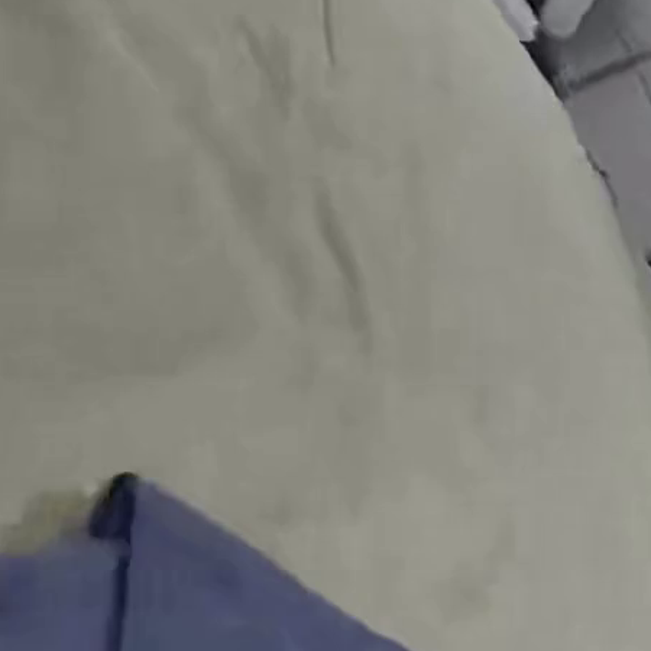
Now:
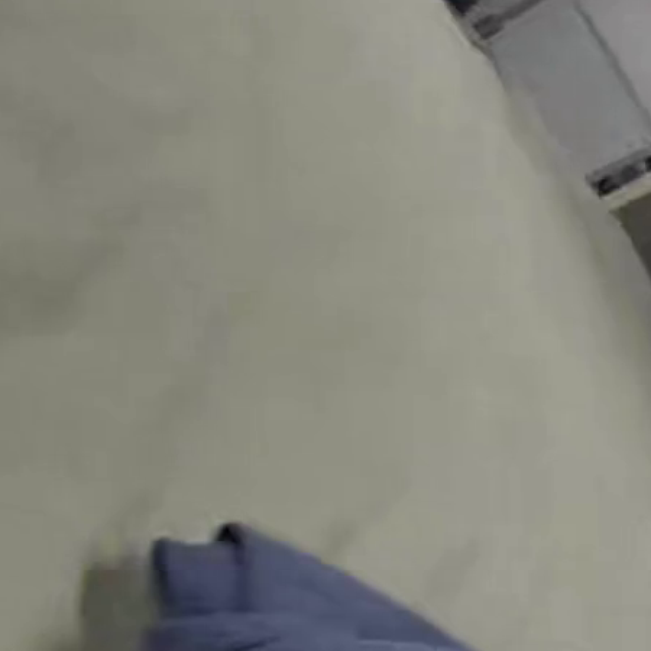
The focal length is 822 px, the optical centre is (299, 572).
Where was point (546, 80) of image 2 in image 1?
[605, 156]
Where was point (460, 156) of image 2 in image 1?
[611, 315]
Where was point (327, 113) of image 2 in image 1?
[558, 308]
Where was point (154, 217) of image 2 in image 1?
[520, 458]
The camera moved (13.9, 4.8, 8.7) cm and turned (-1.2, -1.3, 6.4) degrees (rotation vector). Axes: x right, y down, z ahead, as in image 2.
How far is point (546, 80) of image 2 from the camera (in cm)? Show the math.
Match in image 1: (605, 156)
Lens distortion: too large to triangulate
Estimated depth ≈ 267.8 cm
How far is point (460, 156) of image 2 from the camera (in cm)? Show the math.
Match in image 1: (611, 315)
Lens distortion: too large to triangulate
Estimated depth ≈ 57.0 cm
